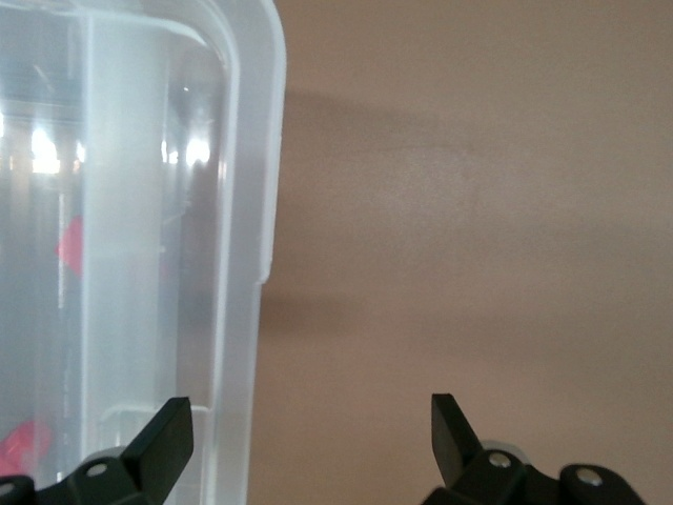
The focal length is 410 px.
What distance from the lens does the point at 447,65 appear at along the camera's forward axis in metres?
0.307

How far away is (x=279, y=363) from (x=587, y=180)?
291 mm

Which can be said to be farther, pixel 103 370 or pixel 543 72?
pixel 543 72

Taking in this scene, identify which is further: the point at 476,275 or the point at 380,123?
the point at 476,275

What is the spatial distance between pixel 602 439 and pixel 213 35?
44.8 cm

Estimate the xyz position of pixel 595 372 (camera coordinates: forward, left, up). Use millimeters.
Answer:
(354, -225, -104)

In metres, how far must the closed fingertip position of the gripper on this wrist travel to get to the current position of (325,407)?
0.183

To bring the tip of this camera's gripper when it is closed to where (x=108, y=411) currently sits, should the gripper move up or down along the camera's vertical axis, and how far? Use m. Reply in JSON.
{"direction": "down", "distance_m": 0.038}

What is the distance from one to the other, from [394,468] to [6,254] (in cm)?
33.8

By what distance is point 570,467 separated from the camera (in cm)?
10.1

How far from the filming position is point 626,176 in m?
0.332

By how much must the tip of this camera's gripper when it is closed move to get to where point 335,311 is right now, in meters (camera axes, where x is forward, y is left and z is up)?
(0.160, -0.008, 0.014)

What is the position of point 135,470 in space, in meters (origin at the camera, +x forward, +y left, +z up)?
(0.112, 0.057, -0.060)

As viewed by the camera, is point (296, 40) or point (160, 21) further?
point (296, 40)

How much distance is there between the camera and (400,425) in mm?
342

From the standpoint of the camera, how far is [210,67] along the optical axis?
25.6 centimetres

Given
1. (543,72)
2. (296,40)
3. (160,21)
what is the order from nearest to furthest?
(160,21) < (296,40) < (543,72)

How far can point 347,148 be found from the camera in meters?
0.308

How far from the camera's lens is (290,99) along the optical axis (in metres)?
0.299

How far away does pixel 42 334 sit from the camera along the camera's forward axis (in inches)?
11.27

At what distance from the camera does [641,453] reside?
1.210ft

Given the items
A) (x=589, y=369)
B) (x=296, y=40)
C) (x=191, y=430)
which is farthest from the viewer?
(x=589, y=369)

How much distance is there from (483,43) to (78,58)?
11.04 inches

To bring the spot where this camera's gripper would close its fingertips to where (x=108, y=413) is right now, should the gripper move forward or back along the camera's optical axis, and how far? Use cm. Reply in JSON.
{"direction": "forward", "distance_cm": 8.6}

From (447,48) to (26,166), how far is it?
12.09 inches

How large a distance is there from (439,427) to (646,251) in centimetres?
31.3

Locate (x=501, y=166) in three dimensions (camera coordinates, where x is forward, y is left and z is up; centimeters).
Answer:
(32.1, -12.8, 6.9)
